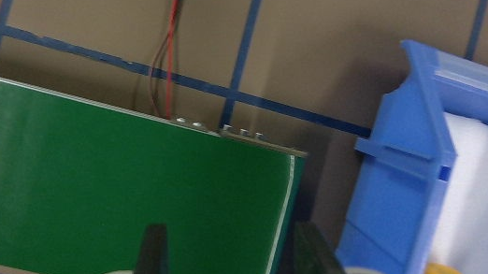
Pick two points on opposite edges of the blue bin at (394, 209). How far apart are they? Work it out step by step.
Actual span ~ 21.3 cm
Opposite edges: (366, 268), (459, 58)
Span in the image = sqrt((459 - 366)**2 + (268 - 58)**2) = 230 px
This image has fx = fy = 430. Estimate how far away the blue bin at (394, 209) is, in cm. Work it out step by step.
Depth = focal length * actual span / span in the image = 430 * 21.3 / 230 = 39.8 cm
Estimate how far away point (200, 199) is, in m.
0.38
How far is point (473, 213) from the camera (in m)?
0.44
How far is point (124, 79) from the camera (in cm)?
43.5
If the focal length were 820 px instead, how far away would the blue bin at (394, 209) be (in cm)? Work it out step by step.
Depth = focal length * actual span / span in the image = 820 * 21.3 / 230 = 75.9 cm
